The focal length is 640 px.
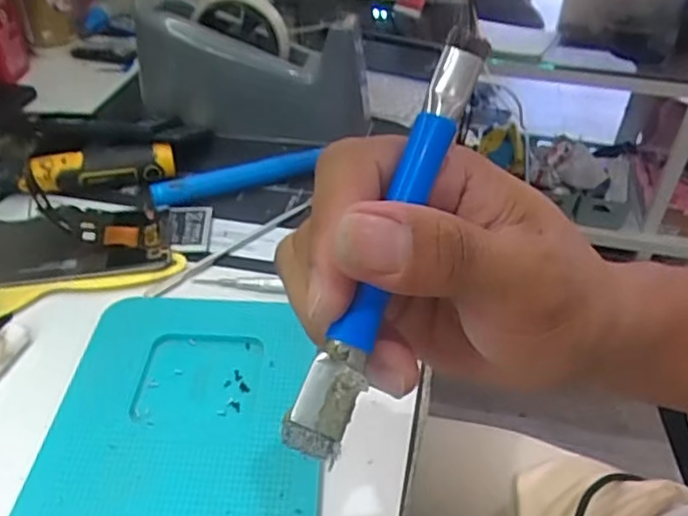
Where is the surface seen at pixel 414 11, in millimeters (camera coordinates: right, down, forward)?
(89, -311, 811)

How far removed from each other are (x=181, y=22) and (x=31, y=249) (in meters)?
0.217

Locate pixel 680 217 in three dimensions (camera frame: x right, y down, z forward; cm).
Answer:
(66.0, -7.9, 125.8)

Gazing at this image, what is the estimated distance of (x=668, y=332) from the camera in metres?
0.259

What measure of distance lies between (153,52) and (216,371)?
0.303 meters

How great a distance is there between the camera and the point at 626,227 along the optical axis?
1250mm

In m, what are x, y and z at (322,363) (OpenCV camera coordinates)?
(-0.006, 0.029, 0.174)

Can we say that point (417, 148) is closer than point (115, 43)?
Yes

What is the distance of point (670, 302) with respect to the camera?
0.263 m

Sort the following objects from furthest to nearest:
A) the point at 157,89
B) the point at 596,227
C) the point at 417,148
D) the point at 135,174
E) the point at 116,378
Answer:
the point at 596,227, the point at 157,89, the point at 135,174, the point at 116,378, the point at 417,148

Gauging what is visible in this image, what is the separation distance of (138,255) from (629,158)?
119.7 centimetres

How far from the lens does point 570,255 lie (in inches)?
7.63

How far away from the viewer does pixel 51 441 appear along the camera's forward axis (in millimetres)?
329

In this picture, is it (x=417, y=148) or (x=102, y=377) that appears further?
(x=102, y=377)

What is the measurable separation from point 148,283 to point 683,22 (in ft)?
4.159

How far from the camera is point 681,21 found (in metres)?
1.278

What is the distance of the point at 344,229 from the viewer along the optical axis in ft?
0.525

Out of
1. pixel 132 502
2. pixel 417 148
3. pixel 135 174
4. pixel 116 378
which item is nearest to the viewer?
pixel 417 148

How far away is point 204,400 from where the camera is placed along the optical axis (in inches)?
13.69

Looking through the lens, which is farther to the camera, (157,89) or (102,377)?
(157,89)

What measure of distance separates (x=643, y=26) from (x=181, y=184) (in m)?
1.131

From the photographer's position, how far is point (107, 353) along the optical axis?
0.368 meters

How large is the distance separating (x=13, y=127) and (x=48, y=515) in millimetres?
342
